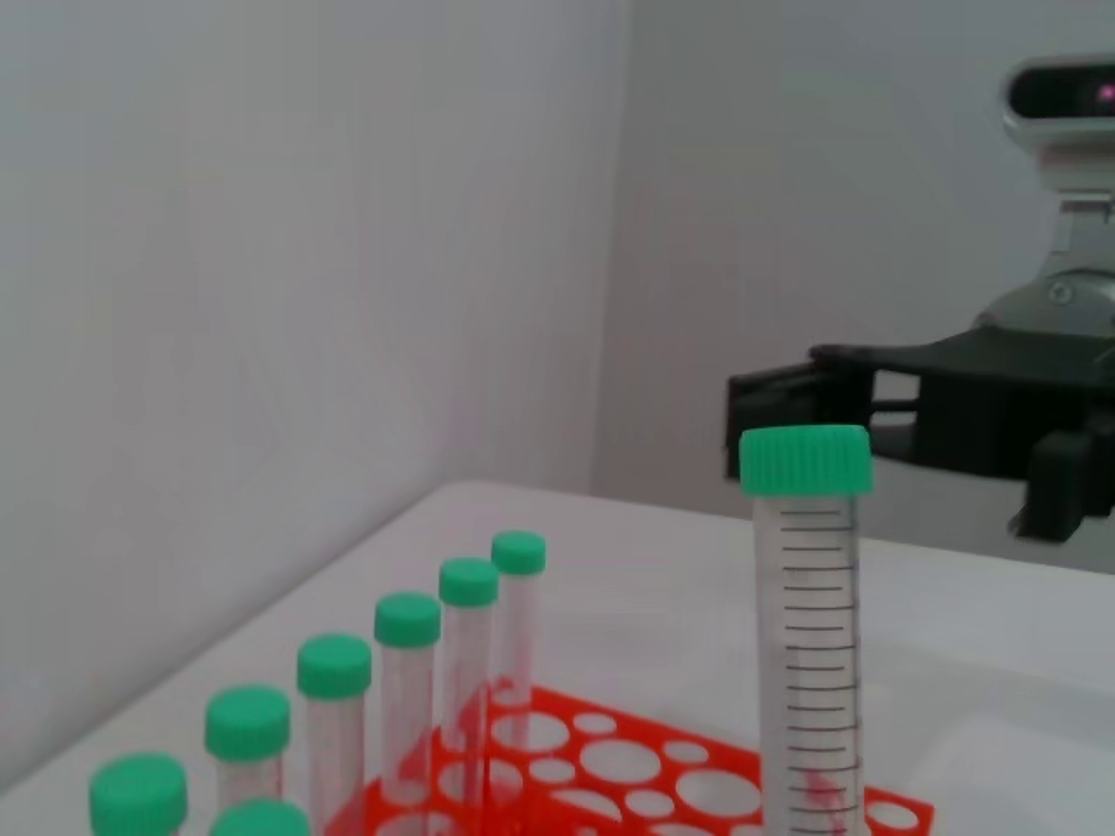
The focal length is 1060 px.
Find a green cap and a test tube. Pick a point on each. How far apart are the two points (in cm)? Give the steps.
Green cap: at (136, 793), depth ≈ 23.5 cm
Test tube: at (250, 714), depth ≈ 26.8 cm
Offset across the image ≈ 1.7 cm
Depth offset = 26.8 - 23.5 = 3.3 cm
Distance = √(offset across the image² + depth offset²) = √(1.7² + 3.3²) = 3.7 cm
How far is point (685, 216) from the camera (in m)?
1.134
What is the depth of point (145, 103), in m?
0.461
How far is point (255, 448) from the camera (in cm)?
57.5
